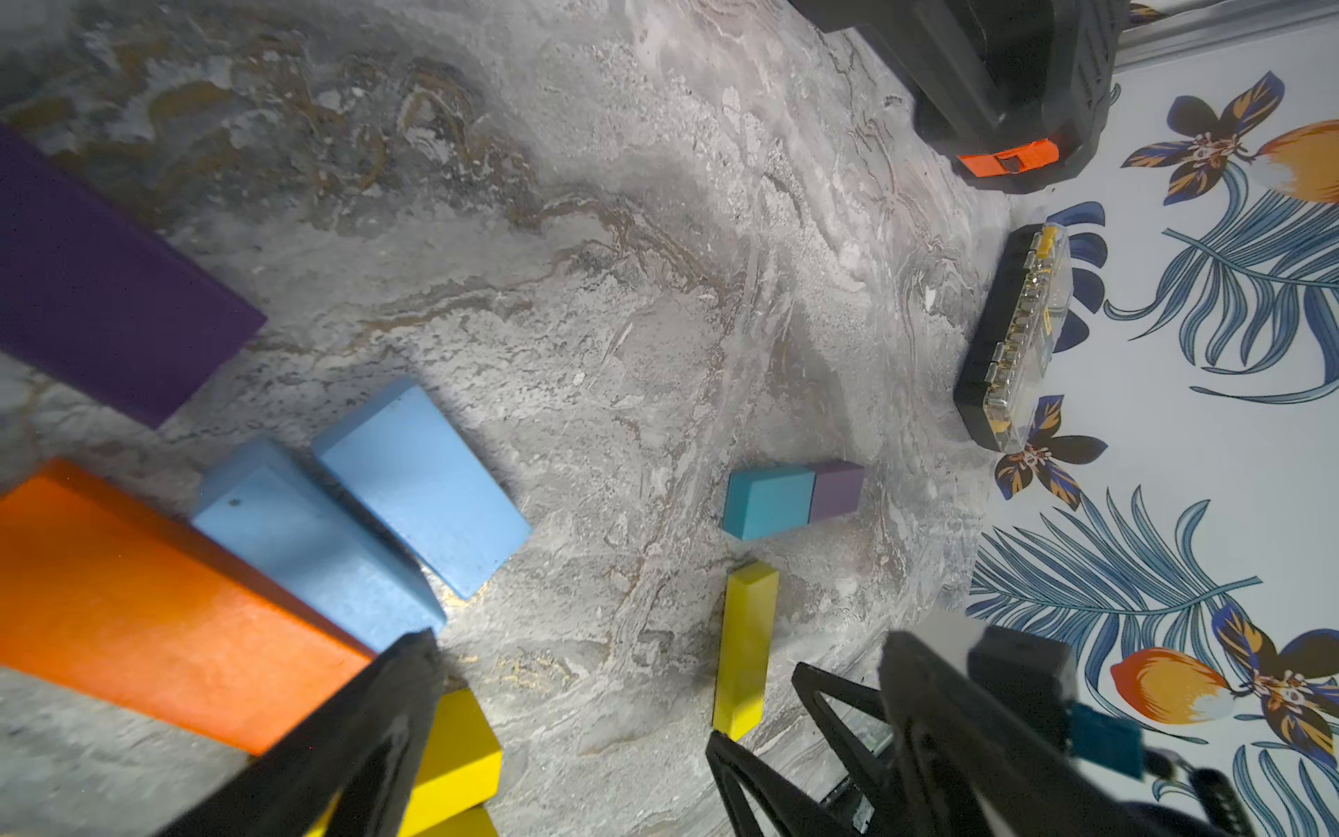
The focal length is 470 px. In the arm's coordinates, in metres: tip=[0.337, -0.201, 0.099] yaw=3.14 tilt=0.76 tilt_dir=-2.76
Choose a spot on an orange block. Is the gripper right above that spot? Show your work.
Orange block: at (137, 623)
Going straight down, the gripper lands at: (509, 530)
Gap right in the picture ≈ -0.080 m
Gap up in the picture ≈ 0.006 m (as if seen from straight overhead; perspective puts the point's pixel below the landing spot)
Picture right, in the arm's axes = (cos(yaw), sin(yaw)) = (cos(3.14), sin(3.14)) = (-1.000, 0.002)
Picture up, in the arm's axes = (-sin(yaw), cos(yaw)) = (-0.002, -1.000)
Move = gap right · picture right + gap up · picture up = -0.080 · (-1.000, 0.002) + 0.006 · (-0.002, -1.000) = (0.080, -0.006) m
Goal = tip + move = (0.337, -0.201) + (0.080, -0.006) = (0.417, -0.207) m
Distance to move = √(0.080² + (-0.006)²) = 0.080 m
Lined up (within 0.02 m)? 0.080 ≥ 0.02, so no
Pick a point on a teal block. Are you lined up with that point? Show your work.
Teal block: at (769, 495)
Going straight down, the gripper lands at: (509, 530)
Gap right in the picture ≈ 0.136 m
Gap up in the picture ≈ -0.028 m (as if seen from straight overhead; perspective puts the point's pixel above the landing spot)
Picture right, in the arm's axes = (cos(yaw), sin(yaw)) = (cos(3.14), sin(3.14)) = (-1.000, 0.002)
Picture up, in the arm's axes = (-sin(yaw), cos(yaw)) = (-0.002, -1.000)
Move = gap right · picture right + gap up · picture up = 0.136 · (-1.000, 0.002) + (-0.028) · (-0.002, -1.000) = (-0.136, 0.028) m
Goal = tip + move = (0.337, -0.201) + (-0.136, 0.028) = (0.201, -0.173) m
Distance to move = √((-0.136)² + 0.028²) = 0.139 m
Lined up (within 0.02 m)? 0.139 ≥ 0.02, so no
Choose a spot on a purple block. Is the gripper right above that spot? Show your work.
Purple block: at (118, 318)
Going straight down, the gripper lands at: (509, 530)
Gap right in the picture ≈ -0.073 m
Gap up in the picture ≈ 0.065 m
Picture right, in the arm's axes = (cos(yaw), sin(yaw)) = (cos(3.14), sin(3.14)) = (-1.000, 0.002)
Picture up, in the arm's axes = (-sin(yaw), cos(yaw)) = (-0.002, -1.000)
Move = gap right · picture right + gap up · picture up = -0.073 · (-1.000, 0.002) + 0.065 · (-0.002, -1.000) = (0.073, -0.065) m
Goal = tip + move = (0.337, -0.201) + (0.073, -0.065) = (0.410, -0.266) m
Distance to move = √(0.073² + (-0.065)²) = 0.098 m
Lined up (within 0.02 m)? 0.098 ≥ 0.02, so no
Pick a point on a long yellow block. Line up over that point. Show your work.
Long yellow block: at (755, 582)
Going straight down, the gripper lands at: (509, 530)
Gap right in the picture ≈ 0.130 m
Gap up in the picture ≈ -0.073 m
Picture right, in the arm's axes = (cos(yaw), sin(yaw)) = (cos(3.14), sin(3.14)) = (-1.000, 0.002)
Picture up, in the arm's axes = (-sin(yaw), cos(yaw)) = (-0.002, -1.000)
Move = gap right · picture right + gap up · picture up = 0.130 · (-1.000, 0.002) + (-0.073) · (-0.002, -1.000) = (-0.130, 0.073) m
Goal = tip + move = (0.337, -0.201) + (-0.130, 0.073) = (0.207, -0.128) m
Distance to move = √((-0.130)² + 0.073²) = 0.149 m
Lined up to begin with (within 0.02 m)? 0.149 ≥ 0.02, so no
